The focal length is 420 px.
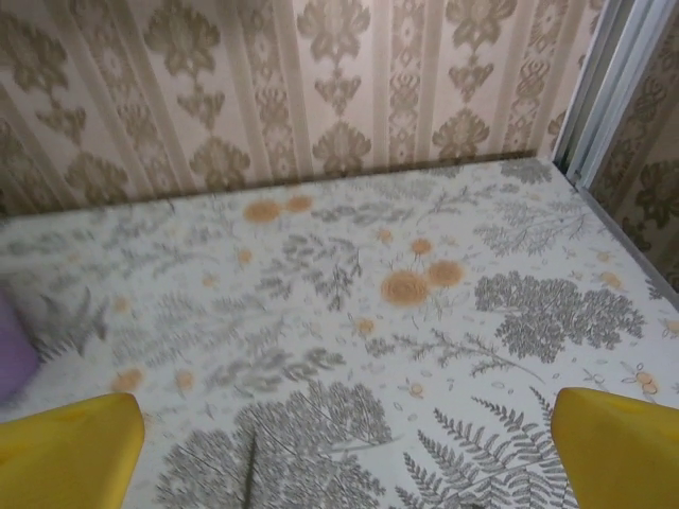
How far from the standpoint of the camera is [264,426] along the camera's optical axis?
0.287m

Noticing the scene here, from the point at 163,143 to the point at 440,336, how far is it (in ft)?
1.157

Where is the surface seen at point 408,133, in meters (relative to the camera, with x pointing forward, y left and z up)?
(0.479, -0.077, 0.140)

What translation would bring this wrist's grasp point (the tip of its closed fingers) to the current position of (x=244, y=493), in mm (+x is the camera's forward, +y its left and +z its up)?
(164, 63, -115)

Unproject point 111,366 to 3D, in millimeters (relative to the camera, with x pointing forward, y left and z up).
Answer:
(326, 183, -89)

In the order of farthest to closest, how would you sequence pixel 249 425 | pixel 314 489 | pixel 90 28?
1. pixel 90 28
2. pixel 249 425
3. pixel 314 489

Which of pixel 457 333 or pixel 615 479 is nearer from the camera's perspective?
pixel 615 479

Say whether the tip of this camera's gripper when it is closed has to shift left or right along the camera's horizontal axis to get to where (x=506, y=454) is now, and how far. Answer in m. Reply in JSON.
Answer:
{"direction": "right", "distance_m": 0.105}

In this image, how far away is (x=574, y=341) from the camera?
0.320m

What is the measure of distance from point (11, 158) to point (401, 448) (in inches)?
19.19

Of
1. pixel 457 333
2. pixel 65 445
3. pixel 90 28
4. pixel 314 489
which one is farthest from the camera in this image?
pixel 90 28

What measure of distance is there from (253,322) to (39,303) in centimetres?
20.4

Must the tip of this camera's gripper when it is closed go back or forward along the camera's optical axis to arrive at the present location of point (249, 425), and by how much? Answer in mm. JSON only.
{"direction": "forward", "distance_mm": 195}

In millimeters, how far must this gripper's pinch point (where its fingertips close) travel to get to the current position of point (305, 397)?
220

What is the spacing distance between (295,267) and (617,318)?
10.88 inches

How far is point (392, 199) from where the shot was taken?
45.1 centimetres

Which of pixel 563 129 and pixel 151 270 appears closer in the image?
pixel 151 270

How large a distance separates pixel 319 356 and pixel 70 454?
259 millimetres

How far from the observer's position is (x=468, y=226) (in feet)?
1.366

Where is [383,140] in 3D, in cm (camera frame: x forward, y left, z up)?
(48.2, -4.8, 13.2)

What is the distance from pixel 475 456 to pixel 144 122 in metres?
0.431

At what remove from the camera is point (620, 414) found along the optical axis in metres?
0.076

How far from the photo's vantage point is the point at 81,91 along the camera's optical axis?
15.83 inches

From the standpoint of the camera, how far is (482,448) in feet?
0.886

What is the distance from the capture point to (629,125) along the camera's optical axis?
435 mm

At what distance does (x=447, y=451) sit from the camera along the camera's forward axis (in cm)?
26.9

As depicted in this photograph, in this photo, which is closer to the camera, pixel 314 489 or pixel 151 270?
pixel 314 489
